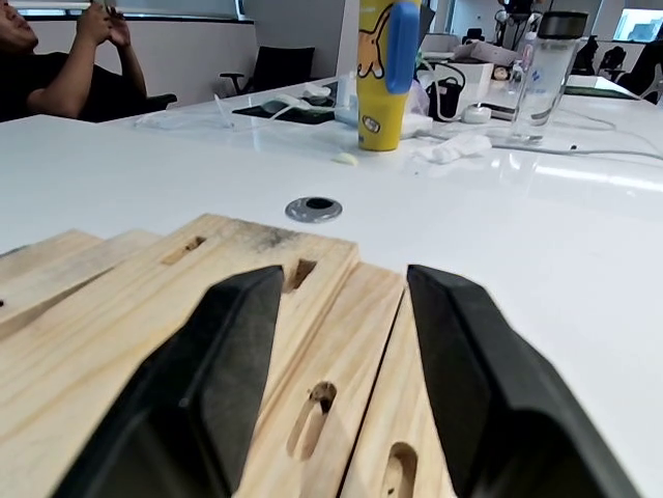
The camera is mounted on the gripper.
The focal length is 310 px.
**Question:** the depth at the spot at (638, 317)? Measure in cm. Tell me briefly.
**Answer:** Along the camera's viewing axis, the spot at (638, 317) is 19.9 cm out.

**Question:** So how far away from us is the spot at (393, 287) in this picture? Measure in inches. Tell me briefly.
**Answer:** The spot at (393, 287) is at a depth of 7.5 in.

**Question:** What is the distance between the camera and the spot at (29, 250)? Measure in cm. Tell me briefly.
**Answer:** Looking through the camera, the spot at (29, 250) is about 21.6 cm away.

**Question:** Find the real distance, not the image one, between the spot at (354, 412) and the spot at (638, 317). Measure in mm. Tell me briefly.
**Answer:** The distance separating the spot at (354, 412) and the spot at (638, 317) is roughly 201 mm.

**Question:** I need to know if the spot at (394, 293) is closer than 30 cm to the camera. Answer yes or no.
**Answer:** Yes

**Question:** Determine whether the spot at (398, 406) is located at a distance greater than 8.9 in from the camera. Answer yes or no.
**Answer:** No

